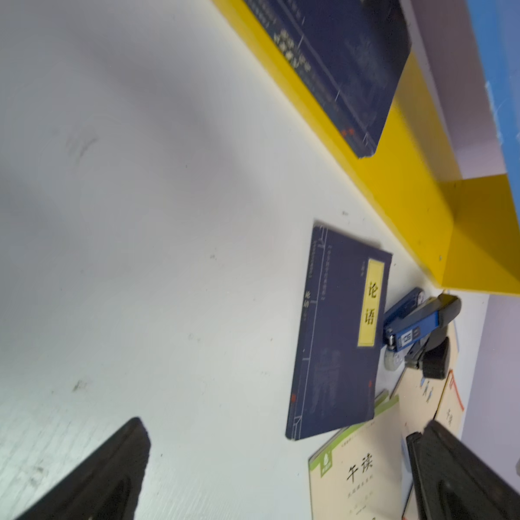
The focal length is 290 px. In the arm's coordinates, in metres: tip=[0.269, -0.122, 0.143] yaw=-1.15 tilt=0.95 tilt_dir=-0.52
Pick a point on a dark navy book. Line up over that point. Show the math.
Dark navy book: pixel (344, 44)
Spot straight below the gripper: (134, 359)
Gap right in the image ~ 0.144 m
Gap up in the image ~ 0.231 m
Image right, in the arm's axes = (cos(yaw), sin(yaw)) = (cos(-1.15), sin(-1.15)) = (0.408, -0.913)
Image up, in the arm's axes = (-sin(yaw), cos(yaw)) = (0.913, 0.408)
Move = gap right * image right + gap up * image up = 0.144 * (0.408, -0.913) + 0.231 * (0.913, 0.408) = (0.270, -0.037) m
Goal = tip + move = (0.269, -0.122) + (0.270, -0.037) = (0.539, -0.159) m
Distance to move = sqrt(0.270**2 + (-0.037)**2) = 0.273 m
Already lined up (within 0.02 m)? 0.273 >= 0.02, so no
